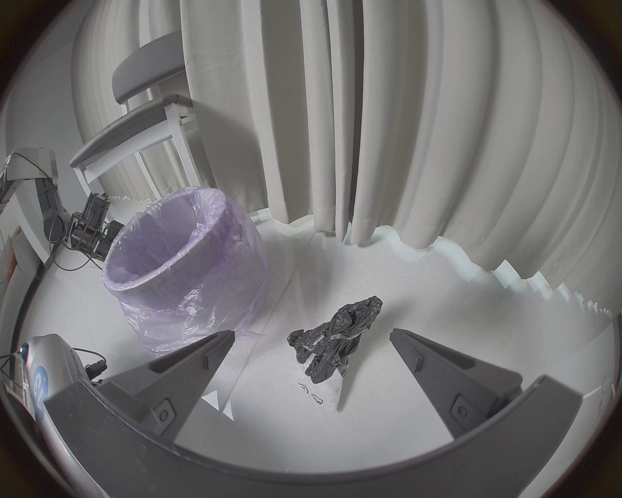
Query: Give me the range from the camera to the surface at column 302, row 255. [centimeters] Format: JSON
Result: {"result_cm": 46.4}
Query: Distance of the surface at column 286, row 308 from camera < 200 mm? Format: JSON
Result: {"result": false}
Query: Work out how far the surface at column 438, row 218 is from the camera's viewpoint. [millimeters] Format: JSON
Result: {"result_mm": 348}
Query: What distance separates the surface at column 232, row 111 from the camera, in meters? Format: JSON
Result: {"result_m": 0.354}
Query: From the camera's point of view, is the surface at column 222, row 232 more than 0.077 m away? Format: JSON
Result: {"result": true}
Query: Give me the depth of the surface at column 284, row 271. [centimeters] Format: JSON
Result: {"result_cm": 43.0}
